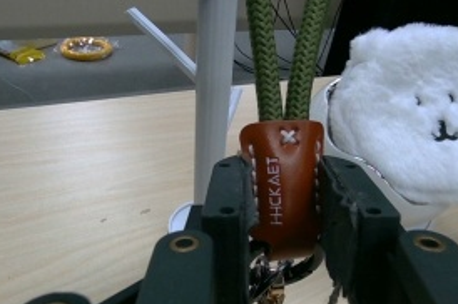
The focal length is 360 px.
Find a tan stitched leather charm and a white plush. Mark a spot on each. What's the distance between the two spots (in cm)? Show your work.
Tan stitched leather charm: pixel (281, 142), depth ≈ 8.7 cm
White plush: pixel (427, 117), depth ≈ 25.3 cm
Difference in the image plane ≈ 11.7 cm
Depth difference = 25.3 − 8.7 = 16.6 cm
Straight-line distance = √(difference in the image plane² + depth difference²) = √(11.7² + 16.6²) = 20.3 cm
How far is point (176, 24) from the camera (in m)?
1.584
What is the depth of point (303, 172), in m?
0.088
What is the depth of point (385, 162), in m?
0.239
